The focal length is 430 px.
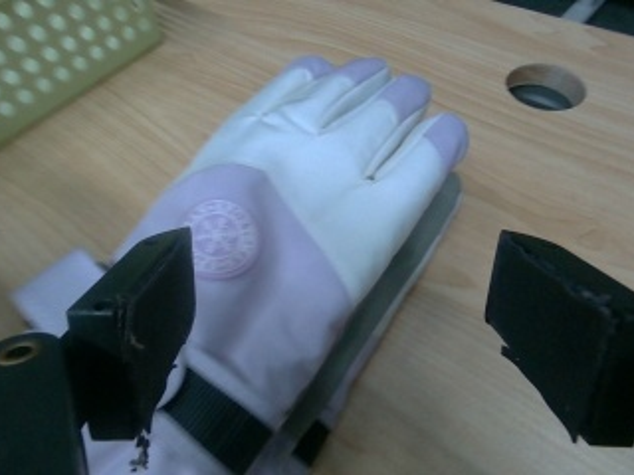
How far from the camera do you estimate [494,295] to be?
97 millimetres

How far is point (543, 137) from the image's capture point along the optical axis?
269 millimetres

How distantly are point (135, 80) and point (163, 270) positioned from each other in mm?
295

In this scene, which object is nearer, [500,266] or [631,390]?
[631,390]

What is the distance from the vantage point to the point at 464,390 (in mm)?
187

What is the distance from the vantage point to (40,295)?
135mm

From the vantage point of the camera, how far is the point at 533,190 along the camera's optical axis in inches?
9.69

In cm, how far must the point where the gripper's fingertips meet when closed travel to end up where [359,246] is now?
4.2

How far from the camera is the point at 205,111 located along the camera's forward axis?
0.979 ft

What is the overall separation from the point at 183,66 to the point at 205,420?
28.9 centimetres

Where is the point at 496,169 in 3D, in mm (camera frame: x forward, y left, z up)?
(257, -105, 40)

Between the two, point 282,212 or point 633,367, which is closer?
point 633,367

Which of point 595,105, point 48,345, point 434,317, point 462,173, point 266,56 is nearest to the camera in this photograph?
point 48,345

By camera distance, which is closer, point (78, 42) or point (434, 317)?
point (434, 317)

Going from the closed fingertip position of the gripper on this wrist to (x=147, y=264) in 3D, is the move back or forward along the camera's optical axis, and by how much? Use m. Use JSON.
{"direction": "back", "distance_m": 0.034}

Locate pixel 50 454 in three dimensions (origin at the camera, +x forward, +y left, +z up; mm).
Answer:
(46, 29, -24)

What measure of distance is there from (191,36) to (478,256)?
28.7 cm

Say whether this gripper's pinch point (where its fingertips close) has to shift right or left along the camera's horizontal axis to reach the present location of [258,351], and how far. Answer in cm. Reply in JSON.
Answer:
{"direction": "left", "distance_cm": 2.2}

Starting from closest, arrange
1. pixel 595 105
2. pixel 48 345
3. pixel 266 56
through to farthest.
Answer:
pixel 48 345 → pixel 595 105 → pixel 266 56

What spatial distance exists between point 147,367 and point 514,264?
74mm

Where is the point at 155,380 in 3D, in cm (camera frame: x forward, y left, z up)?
(7.5, 2.9, -2.6)

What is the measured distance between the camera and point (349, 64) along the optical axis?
205mm

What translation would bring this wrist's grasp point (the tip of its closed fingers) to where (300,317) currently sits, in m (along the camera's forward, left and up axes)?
(0.029, 0.010, -0.020)

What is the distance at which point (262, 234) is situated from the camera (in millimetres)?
151

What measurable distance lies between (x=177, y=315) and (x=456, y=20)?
13.71 inches

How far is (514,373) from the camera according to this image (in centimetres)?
19.1

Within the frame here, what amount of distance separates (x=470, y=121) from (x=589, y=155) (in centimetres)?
7.0
